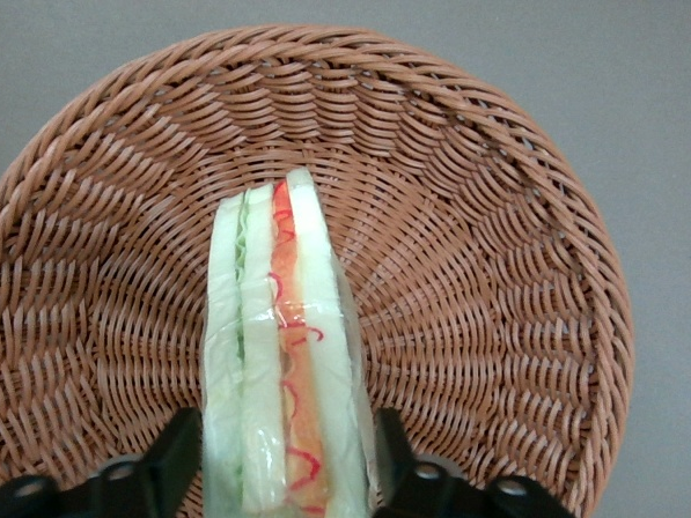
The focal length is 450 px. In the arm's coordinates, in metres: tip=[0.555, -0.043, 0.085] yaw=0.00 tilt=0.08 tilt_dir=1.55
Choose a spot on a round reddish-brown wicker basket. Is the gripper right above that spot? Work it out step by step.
Round reddish-brown wicker basket: at (473, 245)
Spot straight below the gripper: (290, 427)
Offset right in the picture ≈ 0.089 m
Offset up in the picture ≈ 0.065 m
Picture right, in the arm's axes = (cos(yaw), sin(yaw)) = (cos(0.00), sin(0.00)) = (1.000, 0.000)
Picture up, in the arm's axes = (-sin(yaw), cos(yaw)) = (0.000, 1.000)
Move = offset right × picture right + offset up × picture up = 0.089 × (1.000, 0.000) + 0.065 × (0.000, 1.000) = (0.089, 0.065) m
Target = tip + move = (0.555, -0.043) + (0.089, 0.065) = (0.644, 0.022) m
Distance to move = √(0.089² + 0.065²) = 0.110 m
Lined up (within 0.02 m)? 0.110 ≥ 0.02, so no
